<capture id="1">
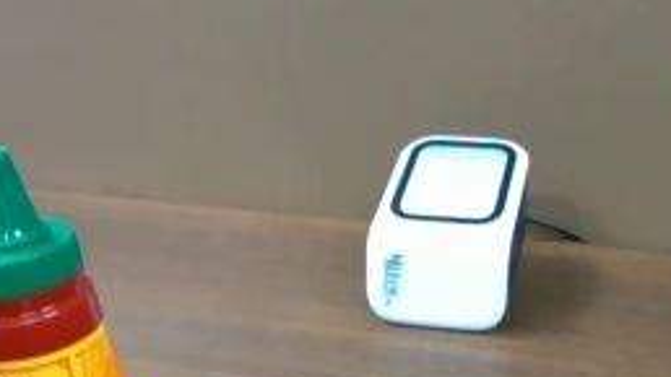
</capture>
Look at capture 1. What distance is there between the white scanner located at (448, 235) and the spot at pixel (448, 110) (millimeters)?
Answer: Approx. 154 mm
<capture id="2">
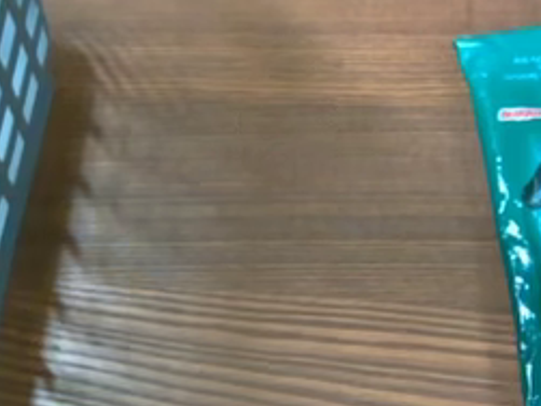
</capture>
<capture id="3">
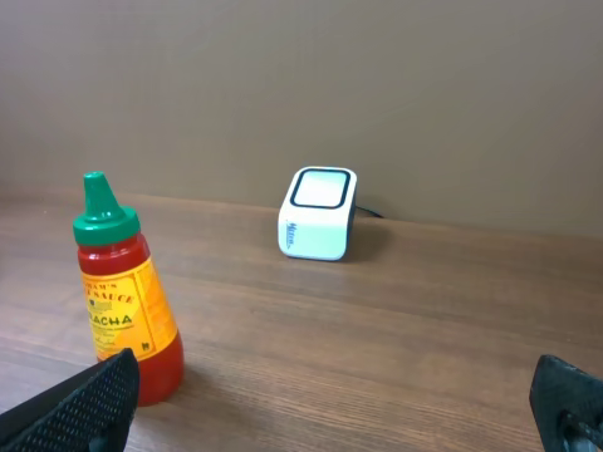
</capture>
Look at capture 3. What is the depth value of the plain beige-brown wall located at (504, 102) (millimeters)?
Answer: Approx. 510 mm
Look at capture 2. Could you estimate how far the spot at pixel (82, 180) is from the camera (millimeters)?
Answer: Approx. 404 mm
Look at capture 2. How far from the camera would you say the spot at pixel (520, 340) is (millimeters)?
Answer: Approx. 338 mm
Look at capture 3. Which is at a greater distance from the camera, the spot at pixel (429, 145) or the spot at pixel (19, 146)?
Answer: The spot at pixel (19, 146)
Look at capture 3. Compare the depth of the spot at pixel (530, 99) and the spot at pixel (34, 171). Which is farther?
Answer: The spot at pixel (34, 171)
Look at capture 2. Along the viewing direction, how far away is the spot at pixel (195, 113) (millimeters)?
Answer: Approx. 420 mm
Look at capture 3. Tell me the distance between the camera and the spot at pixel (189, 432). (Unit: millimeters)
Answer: Approx. 305 mm
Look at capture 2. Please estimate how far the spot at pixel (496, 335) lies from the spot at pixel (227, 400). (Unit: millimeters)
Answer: Approx. 136 mm
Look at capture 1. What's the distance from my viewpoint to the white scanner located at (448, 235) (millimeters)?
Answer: Approx. 508 mm
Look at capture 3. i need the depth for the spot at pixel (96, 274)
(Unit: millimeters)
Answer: Approx. 281 mm
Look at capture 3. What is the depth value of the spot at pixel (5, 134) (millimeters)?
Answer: Approx. 839 mm
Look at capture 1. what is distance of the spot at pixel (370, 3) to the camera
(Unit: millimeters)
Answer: Approx. 633 mm
